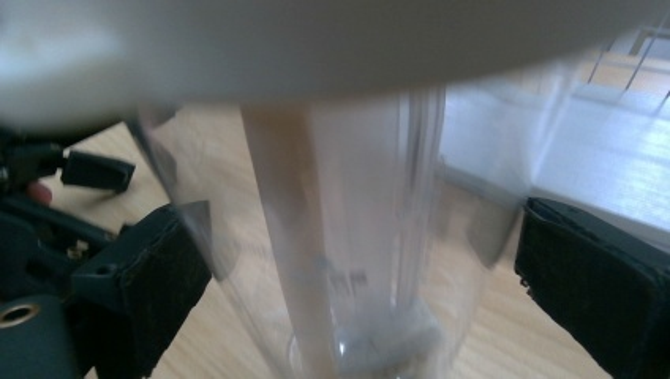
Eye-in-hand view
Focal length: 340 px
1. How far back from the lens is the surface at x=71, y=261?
approximately 0.134 meters
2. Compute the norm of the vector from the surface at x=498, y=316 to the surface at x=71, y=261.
approximately 0.184 meters
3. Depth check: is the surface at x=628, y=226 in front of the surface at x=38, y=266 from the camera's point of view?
no
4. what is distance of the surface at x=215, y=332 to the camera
approximately 0.169 meters
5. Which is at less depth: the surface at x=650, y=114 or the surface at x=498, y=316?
the surface at x=498, y=316
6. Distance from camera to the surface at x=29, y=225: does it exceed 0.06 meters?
yes
